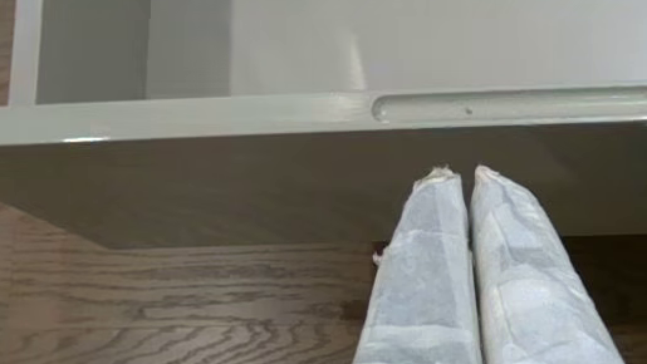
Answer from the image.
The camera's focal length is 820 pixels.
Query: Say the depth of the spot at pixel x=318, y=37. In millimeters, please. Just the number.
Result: 591
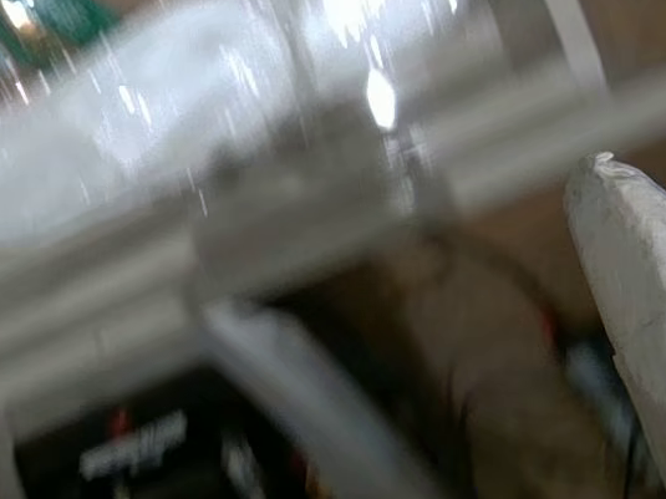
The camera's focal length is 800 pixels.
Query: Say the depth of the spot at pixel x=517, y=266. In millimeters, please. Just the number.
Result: 1043
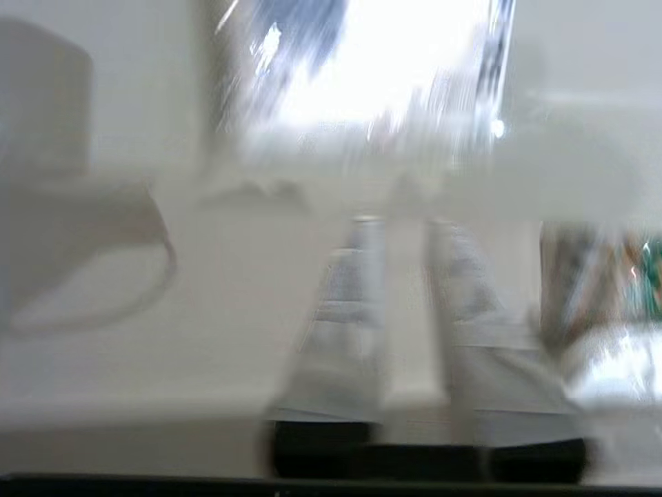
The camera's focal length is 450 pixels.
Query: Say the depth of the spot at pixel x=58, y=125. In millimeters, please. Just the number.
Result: 350
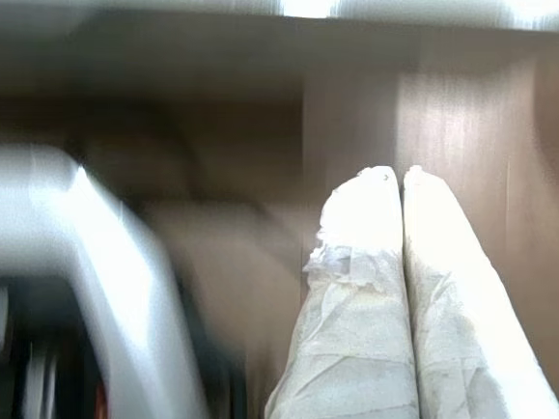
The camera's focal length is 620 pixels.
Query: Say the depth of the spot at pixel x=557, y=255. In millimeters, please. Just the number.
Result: 877
